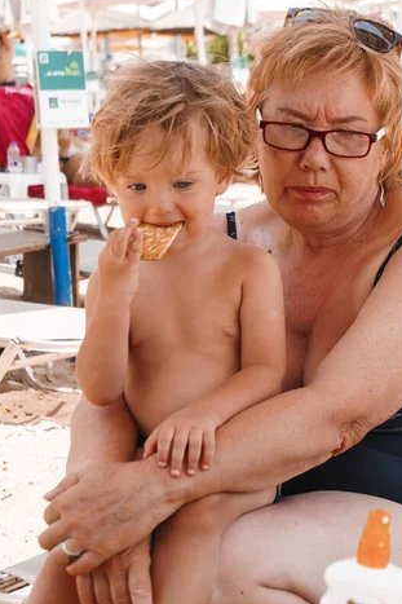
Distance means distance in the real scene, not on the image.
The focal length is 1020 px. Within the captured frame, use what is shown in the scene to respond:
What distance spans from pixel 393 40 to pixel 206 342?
31.1 inches

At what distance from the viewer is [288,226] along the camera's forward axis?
253cm

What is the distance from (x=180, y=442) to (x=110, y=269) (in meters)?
0.37

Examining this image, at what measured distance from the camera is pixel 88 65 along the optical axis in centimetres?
2045

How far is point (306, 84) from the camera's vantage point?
2.20 metres

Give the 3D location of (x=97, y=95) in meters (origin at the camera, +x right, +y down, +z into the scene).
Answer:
(-1.63, -3.26, 16.02)

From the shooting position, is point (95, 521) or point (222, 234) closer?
point (95, 521)

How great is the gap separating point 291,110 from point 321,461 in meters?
0.76

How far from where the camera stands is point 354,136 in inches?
86.6

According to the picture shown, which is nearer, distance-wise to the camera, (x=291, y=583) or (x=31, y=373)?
(x=291, y=583)

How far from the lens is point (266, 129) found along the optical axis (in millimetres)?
2255

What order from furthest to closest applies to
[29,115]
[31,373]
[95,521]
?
[29,115], [31,373], [95,521]

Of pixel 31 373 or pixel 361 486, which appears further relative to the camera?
pixel 31 373

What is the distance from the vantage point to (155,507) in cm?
185

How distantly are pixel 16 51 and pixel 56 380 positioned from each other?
17052mm

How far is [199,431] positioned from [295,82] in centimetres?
82

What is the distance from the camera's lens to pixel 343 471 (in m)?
2.15

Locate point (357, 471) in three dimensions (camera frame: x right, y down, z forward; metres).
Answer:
(0.33, 0.35, 2.14)

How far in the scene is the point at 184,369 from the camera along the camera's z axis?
2154 millimetres

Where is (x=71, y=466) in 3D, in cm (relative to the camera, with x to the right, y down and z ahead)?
(-27, 35, 217)

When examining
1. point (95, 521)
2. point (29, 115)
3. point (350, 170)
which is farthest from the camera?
point (29, 115)

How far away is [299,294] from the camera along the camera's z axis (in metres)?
2.39

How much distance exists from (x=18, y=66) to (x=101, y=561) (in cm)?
2204
